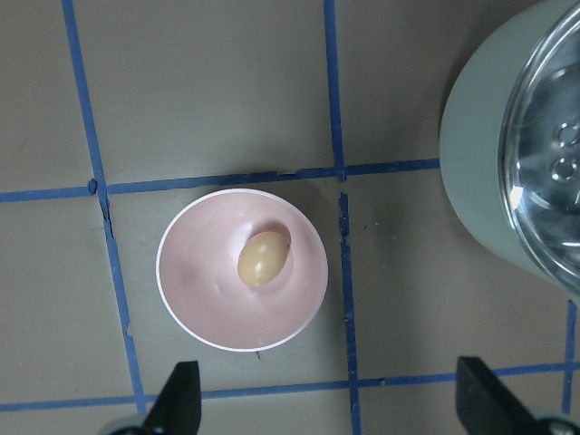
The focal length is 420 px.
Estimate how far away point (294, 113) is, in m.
0.39
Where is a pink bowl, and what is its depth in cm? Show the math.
Position in the image: (230, 314)
Endpoints: (156, 270), (327, 270)
Size in pixels = 327 − 156 = 171 px
Real size ≈ 14.6 cm
Depth = focal length × real size ÷ size in pixels = 420 × 14.6 ÷ 171 = 35.9 cm
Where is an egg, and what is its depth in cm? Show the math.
Position in the image: (265, 253)
Endpoints: (247, 283), (277, 233)
Size in pixels = √((277 − 247)² + (283 − 233)²) = 58 px
Real size ≈ 5.5 cm
Depth = focal length × real size ÷ size in pixels = 420 × 5.5 ÷ 58 = 39.8 cm
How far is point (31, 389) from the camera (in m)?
0.45
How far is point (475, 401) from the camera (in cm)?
13.1
